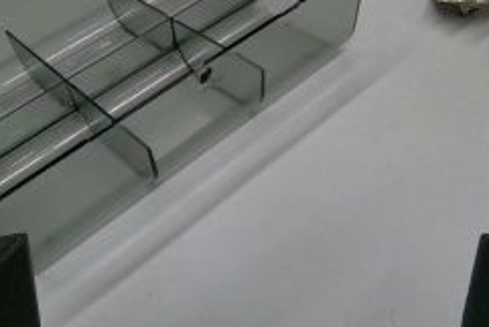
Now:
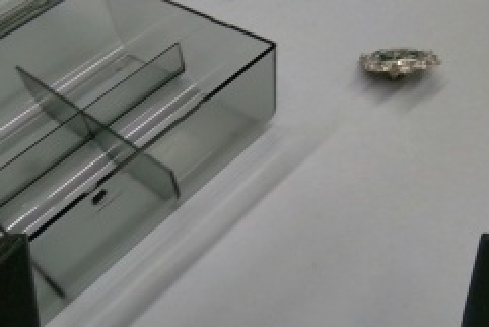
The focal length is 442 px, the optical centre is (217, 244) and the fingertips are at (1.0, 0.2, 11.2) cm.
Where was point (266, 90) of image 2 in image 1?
[350, 6]
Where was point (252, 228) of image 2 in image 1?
[329, 134]
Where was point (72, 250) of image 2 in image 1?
[172, 128]
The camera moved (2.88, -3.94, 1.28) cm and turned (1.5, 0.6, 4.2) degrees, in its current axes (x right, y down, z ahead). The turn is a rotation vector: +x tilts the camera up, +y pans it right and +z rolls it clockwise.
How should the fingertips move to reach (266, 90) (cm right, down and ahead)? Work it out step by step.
Match in image 1: (350, 6)
Lens distortion: small
Corrected for the turn = (350, 6) rotated by (-1.5, -0.6, -4.2) degrees = (326, 13)
Disparity in y = 13 - 90 = -77 px
Pixels from centre = 13 - 244 = -231 px
Depth = (focal length × move down - pixels from centre × move ahead) / disparity = (442 × (-3.94) - (-231) × 1.28) / (-77) = (-1741.48 - (-295.68)) / (-77) = -1445.8 / (-77) = 18.8 cm
Right of the camera = (x - centre x) × depth / focal length = (266 - 217) × 18.8 / 442 = 2.1 cm
Down from the camera = (y - centre y) × depth / focal length = (90 - 244) × 18.8 / 442 = -6.6 cm
From the fingertips = (right, down, depth) - fingertips = (2.1, -6.6, 18.8) - (1.0, 0.2, 11.2) = (1.1, -6.8, 7.6) cm
Between the fingers? no
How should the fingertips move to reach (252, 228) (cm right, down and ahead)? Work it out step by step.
Match in image 1: (329, 134)
Lens distortion: small
Corrected for the turn = (329, 134) rotated by (-1.5, -0.6, -4.2) degrees = (316, 139)
Disparity in y = 139 - 228 = -89 px
Pixels from centre = 139 - 244 = -105 px
Depth = (focal length × move down - pixels from centre × move ahead) / disparity = (442 × (-3.94) - (-105) × 1.28) / (-89) = (-1741.48 - (-134.4)) / (-89) = -1607.08 / (-89) = 18.1 cm
Right of the camera = (x - centre x) × depth / focal length = (252 - 217) × 18.1 / 442 = 1.4 cm
Down from the camera = (y - centre y) × depth / focal length = (228 - 244) × 18.1 / 442 = -0.7 cm
From the fingertips = (right, down, depth) - fingertips = (1.4, -0.7, 18.1) - (1.0, 0.2, 11.2) = (0.4, -0.9, 6.9) cm
Between the fingers? no
